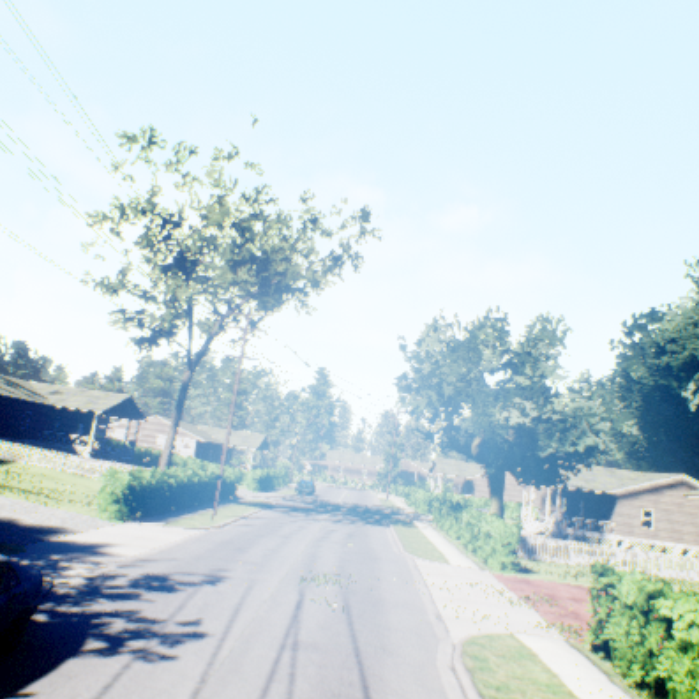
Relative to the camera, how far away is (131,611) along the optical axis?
479 inches

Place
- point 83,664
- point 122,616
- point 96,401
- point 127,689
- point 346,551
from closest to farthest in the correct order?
point 127,689
point 83,664
point 122,616
point 346,551
point 96,401

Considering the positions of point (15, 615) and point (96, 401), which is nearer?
point (15, 615)

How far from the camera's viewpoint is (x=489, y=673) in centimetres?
1052

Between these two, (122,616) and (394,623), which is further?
(394,623)

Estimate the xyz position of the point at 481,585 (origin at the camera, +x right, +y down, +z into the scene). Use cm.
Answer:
(489, 878, 2015)

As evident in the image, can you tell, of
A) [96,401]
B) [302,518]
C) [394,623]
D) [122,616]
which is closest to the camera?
[122,616]

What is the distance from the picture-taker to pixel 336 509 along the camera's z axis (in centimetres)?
4732

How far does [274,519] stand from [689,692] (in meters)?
26.8

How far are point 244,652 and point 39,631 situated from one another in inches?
147

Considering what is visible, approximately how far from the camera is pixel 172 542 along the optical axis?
2111 centimetres

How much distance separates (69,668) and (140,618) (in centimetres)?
295

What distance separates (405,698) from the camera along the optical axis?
916cm

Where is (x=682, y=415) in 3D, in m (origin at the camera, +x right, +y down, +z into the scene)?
(39.99, 8.20, 65.21)

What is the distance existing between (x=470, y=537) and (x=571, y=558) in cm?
588

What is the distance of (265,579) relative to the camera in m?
16.8

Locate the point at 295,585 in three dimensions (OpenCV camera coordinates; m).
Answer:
(-1.57, 7.10, 16.59)

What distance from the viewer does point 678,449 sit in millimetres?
67592

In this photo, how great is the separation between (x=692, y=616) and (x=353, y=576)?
11687mm

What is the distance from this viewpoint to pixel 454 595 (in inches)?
693

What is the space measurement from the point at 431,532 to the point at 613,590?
2582 centimetres

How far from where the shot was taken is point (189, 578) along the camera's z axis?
15831mm

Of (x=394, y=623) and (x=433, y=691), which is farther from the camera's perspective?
(x=394, y=623)
